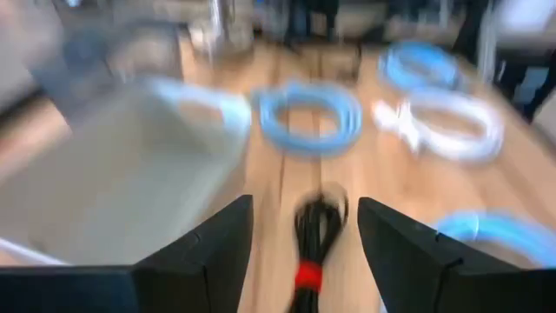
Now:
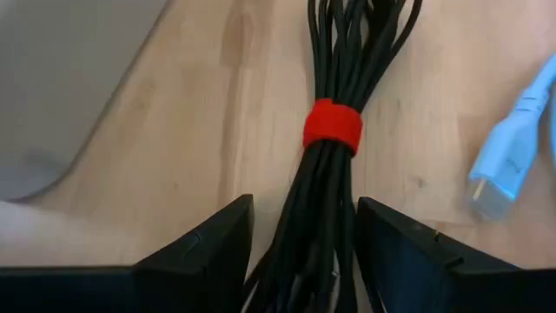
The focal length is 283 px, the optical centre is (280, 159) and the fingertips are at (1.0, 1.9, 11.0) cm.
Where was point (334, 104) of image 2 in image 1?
[308, 261]
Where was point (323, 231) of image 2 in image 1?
out of view
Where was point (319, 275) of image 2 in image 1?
out of view
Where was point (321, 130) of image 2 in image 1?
[303, 276]
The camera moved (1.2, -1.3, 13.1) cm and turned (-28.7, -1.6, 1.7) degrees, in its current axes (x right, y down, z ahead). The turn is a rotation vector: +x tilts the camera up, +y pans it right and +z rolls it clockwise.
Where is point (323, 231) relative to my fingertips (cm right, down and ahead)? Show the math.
In image 1: out of view, so can't triangulate
Depth ≈ 9.4 cm
Right of the camera = (x - centre x) * depth / focal length = (323 - 280) * 9.4 / 283 = 1.4 cm
Down from the camera = (y - centre y) * depth / focal length = (231 - 159) * 9.4 / 283 = 2.4 cm
Offset = (right, down, depth) - fingertips = (1.4, 2.4, 9.4) - (1.0, 1.9, 11.0) = (0.4, 0.5, -1.6) cm
If I closed now, would that point be between the fingertips? yes
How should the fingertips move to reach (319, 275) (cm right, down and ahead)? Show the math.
In image 1: out of view, so can't triangulate
Depth ≈ 9.2 cm
Right of the camera = (x - centre x) * depth / focal length = (319 - 280) * 9.2 / 283 = 1.3 cm
Down from the camera = (y - centre y) * depth / focal length = (275 - 159) * 9.2 / 283 = 3.8 cm
Offset = (right, down, depth) - fingertips = (1.3, 3.8, 9.2) - (1.0, 1.9, 11.0) = (0.3, 1.9, -1.8) cm
If I closed now, would that point be between the fingertips? maybe
